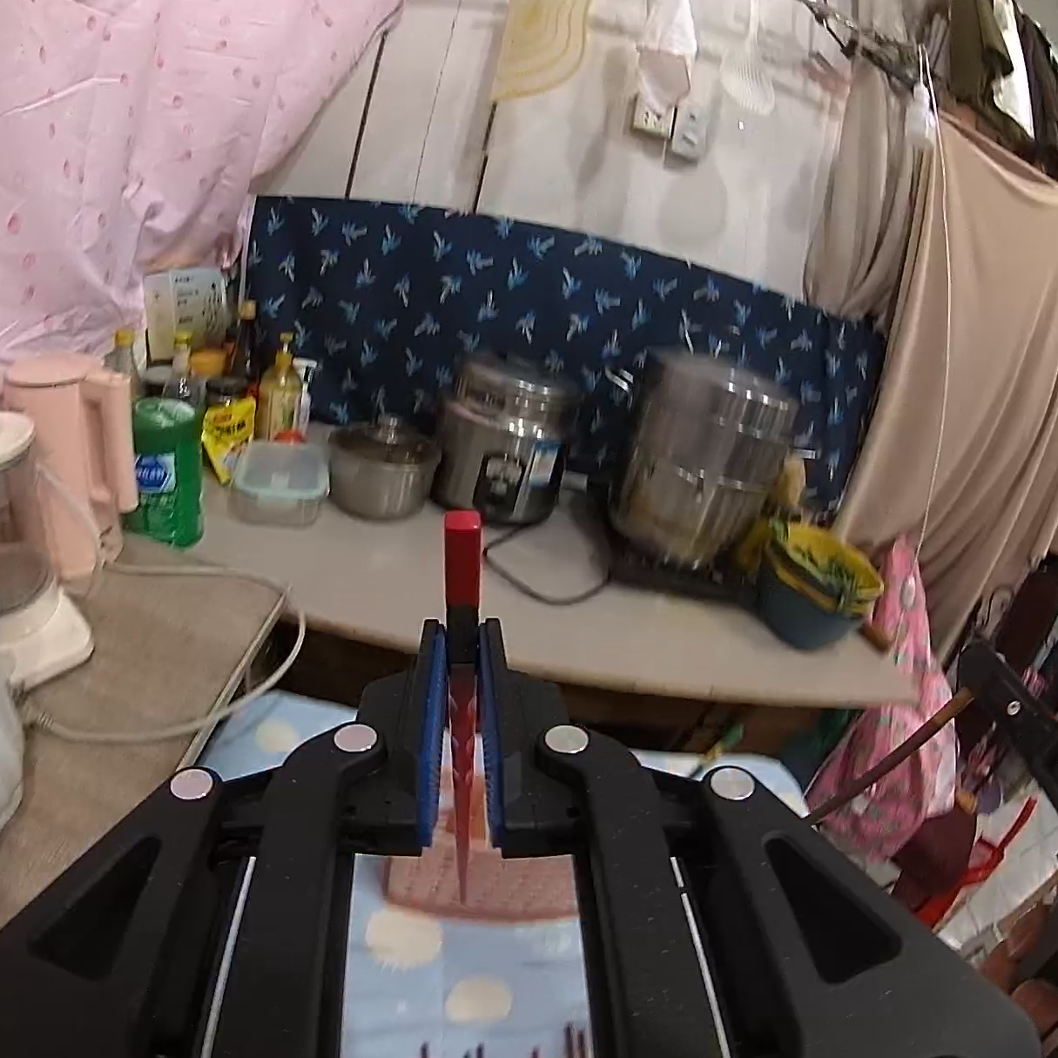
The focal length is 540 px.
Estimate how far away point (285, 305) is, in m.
1.093
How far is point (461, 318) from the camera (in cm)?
106.3
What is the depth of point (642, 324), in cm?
102.5
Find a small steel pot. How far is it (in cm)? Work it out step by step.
Pixel: (380, 466)
Edge pixels: (329, 468), (436, 468)
Size in pixels = 436 − 329 = 107 px
True size ≈ 17.6 cm
Depth = focal length × true size ÷ size in pixels = 540 × 17.6 ÷ 107 = 88.8 cm
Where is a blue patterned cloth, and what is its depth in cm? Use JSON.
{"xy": [384, 293], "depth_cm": 106.1}
